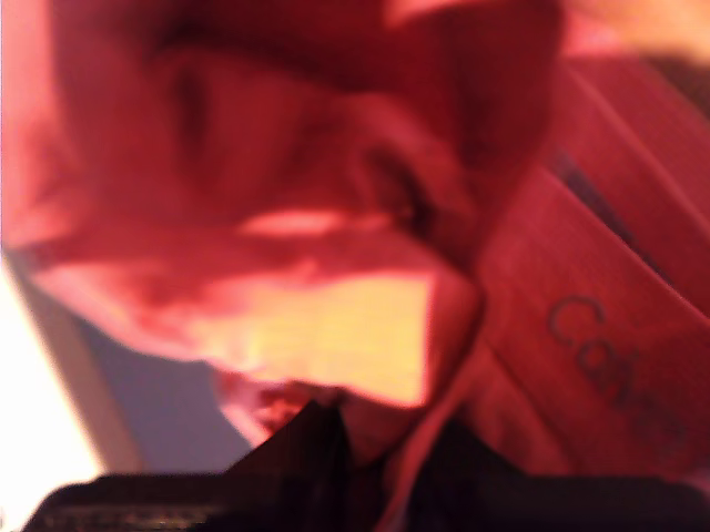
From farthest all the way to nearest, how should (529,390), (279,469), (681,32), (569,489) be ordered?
(529,390) → (681,32) → (279,469) → (569,489)

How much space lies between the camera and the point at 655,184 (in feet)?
0.425

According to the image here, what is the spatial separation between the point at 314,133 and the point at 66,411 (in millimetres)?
174

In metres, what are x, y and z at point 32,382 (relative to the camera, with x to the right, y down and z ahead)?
(-0.151, 0.054, 0.233)

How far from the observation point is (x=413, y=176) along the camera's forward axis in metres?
0.141

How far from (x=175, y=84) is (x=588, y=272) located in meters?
0.130

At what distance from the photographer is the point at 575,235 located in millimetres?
139

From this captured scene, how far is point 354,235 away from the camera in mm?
136

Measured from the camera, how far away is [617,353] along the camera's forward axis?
13.7 cm

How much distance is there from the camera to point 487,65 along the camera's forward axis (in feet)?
0.448

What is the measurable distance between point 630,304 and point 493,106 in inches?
2.56

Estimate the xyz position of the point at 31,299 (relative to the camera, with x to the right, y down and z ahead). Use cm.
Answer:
(-14.9, 1.5, 23.0)

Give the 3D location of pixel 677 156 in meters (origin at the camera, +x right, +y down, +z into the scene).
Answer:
(0.079, -0.027, 0.127)

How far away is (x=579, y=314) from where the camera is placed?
0.457 ft

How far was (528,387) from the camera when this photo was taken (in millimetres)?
141

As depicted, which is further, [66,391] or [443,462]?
[66,391]

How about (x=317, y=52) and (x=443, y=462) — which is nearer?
(x=443, y=462)

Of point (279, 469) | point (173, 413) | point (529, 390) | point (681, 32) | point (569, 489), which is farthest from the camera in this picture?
point (173, 413)

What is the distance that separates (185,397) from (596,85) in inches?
6.81

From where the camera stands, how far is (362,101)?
0.144 metres

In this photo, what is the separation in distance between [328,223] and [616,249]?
7.8 cm

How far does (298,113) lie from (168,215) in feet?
0.160

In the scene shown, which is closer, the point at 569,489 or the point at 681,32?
the point at 569,489
